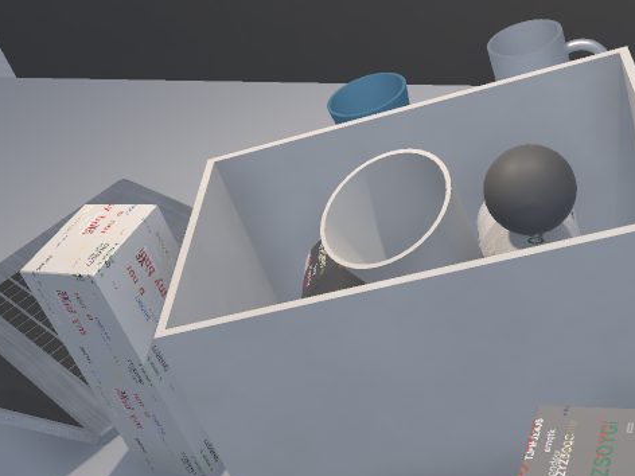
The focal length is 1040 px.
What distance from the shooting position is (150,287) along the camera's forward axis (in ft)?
2.227

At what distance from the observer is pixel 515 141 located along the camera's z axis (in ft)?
2.384

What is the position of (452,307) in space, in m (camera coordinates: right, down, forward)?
(0.073, 0.038, 0.568)

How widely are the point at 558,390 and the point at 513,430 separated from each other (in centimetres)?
4.1

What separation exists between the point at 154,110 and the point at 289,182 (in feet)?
1.965

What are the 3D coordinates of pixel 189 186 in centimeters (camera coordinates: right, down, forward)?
(-13.8, -5.6, 111.4)

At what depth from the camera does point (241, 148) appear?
114.5 cm

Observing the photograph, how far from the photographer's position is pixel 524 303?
22.15 inches

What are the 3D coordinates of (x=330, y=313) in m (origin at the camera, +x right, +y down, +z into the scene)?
(0.007, 0.042, 0.577)

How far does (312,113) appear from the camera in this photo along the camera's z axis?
45.48 inches

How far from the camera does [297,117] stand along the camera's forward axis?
3.804 ft

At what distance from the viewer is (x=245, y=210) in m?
0.776

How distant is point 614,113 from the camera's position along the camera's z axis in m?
0.709

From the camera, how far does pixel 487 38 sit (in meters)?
1.144
